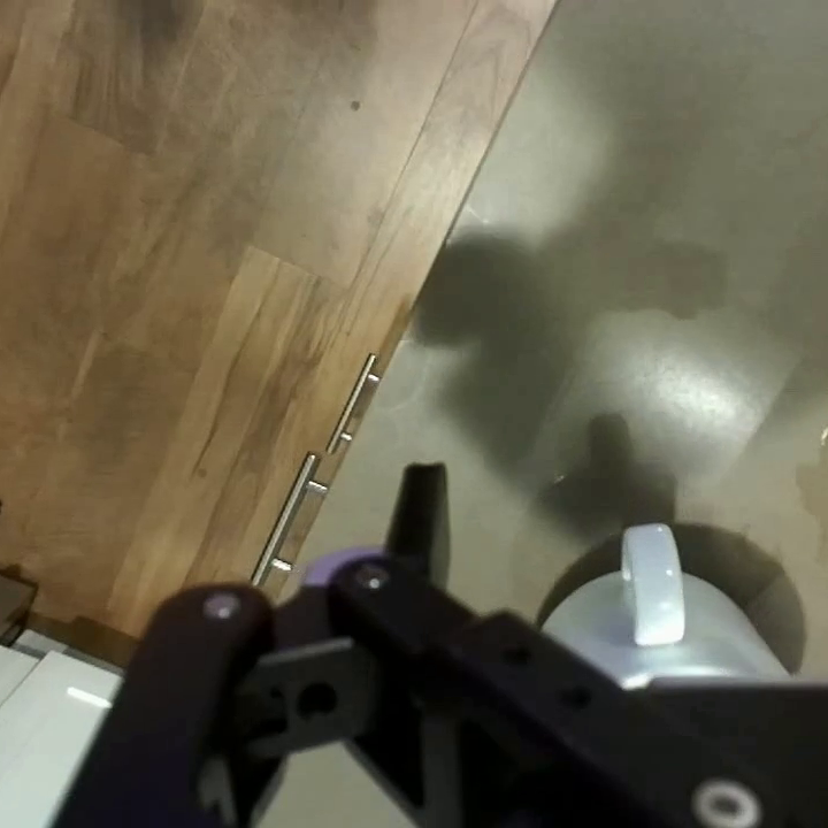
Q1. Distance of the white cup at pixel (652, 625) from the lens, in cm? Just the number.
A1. 22.4

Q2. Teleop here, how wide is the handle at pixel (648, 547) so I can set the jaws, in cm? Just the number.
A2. 1.5

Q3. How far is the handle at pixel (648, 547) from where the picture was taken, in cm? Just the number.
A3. 22.6

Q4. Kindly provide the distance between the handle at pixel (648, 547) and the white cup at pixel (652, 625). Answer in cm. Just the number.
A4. 2.0

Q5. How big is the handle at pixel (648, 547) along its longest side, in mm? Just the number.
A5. 32

